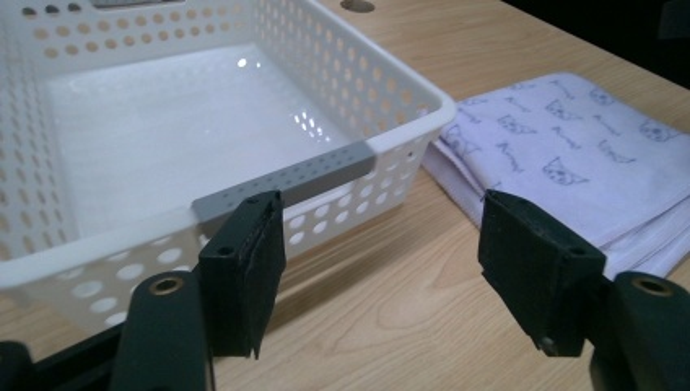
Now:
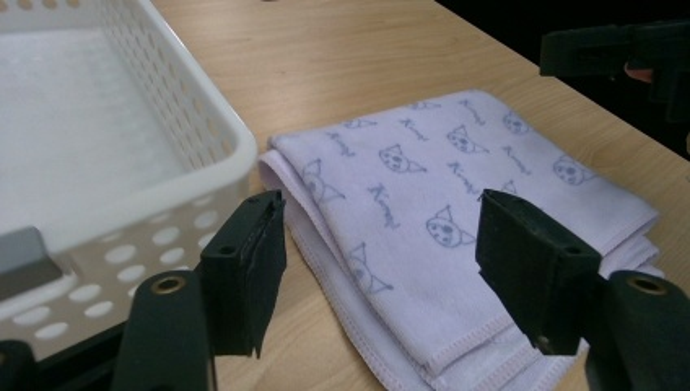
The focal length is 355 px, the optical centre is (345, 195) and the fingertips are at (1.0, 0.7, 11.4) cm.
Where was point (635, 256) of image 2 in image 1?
out of view
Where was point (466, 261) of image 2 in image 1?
[581, 192]
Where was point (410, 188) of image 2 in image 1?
[527, 144]
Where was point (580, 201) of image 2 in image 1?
[667, 153]
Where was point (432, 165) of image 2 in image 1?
[539, 128]
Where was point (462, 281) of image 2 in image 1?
[580, 205]
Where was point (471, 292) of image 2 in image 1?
[590, 212]
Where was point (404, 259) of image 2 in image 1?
[532, 193]
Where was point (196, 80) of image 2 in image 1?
[388, 61]
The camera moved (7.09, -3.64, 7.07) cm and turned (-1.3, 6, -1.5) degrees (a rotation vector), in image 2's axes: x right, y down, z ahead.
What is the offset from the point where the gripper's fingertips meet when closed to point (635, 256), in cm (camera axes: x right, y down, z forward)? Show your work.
Match in image 1: out of view, so can't triangulate
Estimated depth ~ 21.7 cm
Right of the camera ~ 18.0 cm
Down from the camera ~ 3.8 cm
Offset = (right, down, depth) - fingertips = (18.0, 3.8, 21.7) - (1.0, 0.7, 11.4) = (17.0, 3.1, 10.3) cm
Between the fingers? no
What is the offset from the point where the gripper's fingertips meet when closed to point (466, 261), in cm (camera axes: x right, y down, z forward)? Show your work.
Match in image 1: (581, 192)
Lens distortion: small
Without the rotation = (581, 192) rotated by (1.3, -6, 1.5) degrees = (531, 190)
Disparity in y = 190 - 261 = -71 px
Pixels from centre = 190 - 195 = -5 px
Depth = (focal length * move down - pixels from centre * move ahead) / disparity = (355 * (-3.64) - (-5) * 7.07) / (-71) = (-1292.2 - (-35.35)) / (-71) = -1256.85 / (-71) = 17.7 cm
Right of the camera = (x - centre x) * depth / focal length = (466 - 345) * 17.7 / 355 = 6.0 cm
Down from the camera = (y - centre y) * depth / focal length = (261 - 195) * 17.7 / 355 = 3.3 cm
Offset = (right, down, depth) - fingertips = (6.0, 3.3, 17.7) - (1.0, 0.7, 11.4) = (5.0, 2.6, 6.3) cm
Between the fingers? no
